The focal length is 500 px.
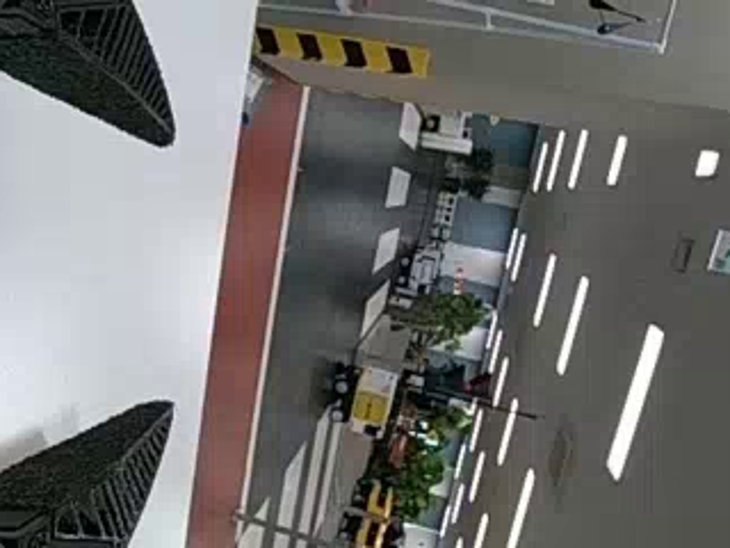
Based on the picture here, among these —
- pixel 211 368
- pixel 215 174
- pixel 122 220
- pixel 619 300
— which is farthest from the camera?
pixel 619 300

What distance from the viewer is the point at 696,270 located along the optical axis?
3.342 m

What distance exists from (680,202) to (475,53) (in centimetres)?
290.5

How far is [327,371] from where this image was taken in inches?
211.13

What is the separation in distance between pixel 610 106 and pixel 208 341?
1942 millimetres

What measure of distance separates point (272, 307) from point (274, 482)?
5.828ft

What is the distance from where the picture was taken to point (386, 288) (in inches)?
330.41

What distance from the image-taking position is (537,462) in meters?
6.352

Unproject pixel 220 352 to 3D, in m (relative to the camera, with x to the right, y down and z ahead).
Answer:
(-0.798, 0.435, 2.740)

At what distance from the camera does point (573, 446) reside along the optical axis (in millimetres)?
5106

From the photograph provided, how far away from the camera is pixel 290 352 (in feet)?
13.053

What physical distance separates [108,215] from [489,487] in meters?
9.464

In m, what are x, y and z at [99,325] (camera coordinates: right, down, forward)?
(-0.218, 0.042, 0.407)

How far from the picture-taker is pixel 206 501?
2.998 m

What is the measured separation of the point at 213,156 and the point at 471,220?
1185.7cm

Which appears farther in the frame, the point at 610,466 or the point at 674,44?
the point at 610,466

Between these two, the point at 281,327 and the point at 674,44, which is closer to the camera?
the point at 674,44

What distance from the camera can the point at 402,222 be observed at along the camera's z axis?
28.030ft

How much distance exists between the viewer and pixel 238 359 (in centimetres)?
301.0

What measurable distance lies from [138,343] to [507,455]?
8.504 m

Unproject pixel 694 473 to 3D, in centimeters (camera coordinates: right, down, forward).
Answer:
(192.5, 116.7, 283.2)

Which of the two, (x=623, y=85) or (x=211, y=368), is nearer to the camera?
(x=623, y=85)

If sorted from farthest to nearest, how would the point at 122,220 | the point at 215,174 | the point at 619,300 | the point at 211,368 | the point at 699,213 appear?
the point at 619,300, the point at 699,213, the point at 211,368, the point at 215,174, the point at 122,220
